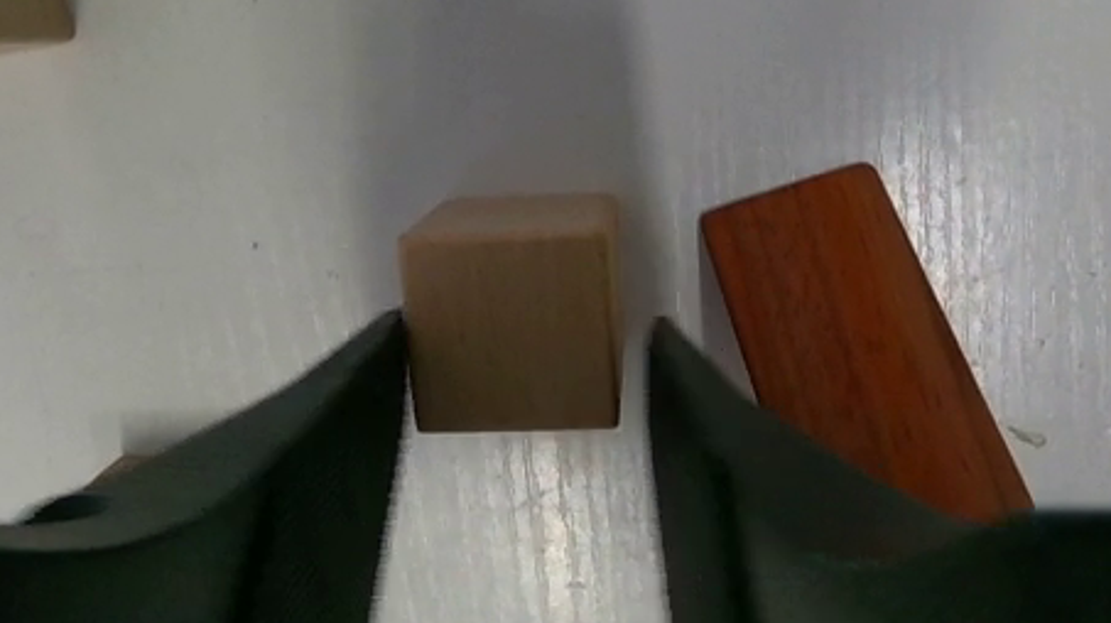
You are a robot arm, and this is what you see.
Prompt: Sweeping your eyes across from the left edge, would the reddish-brown wedge at (849, 347) be seen before or after the midpoint?
Response: after

Prompt: To set a cup at the far left of the pair in the image, next to which object should it go, the small tan cube at (506, 275) or the reddish-brown wedge at (849, 347)?
Response: the small tan cube

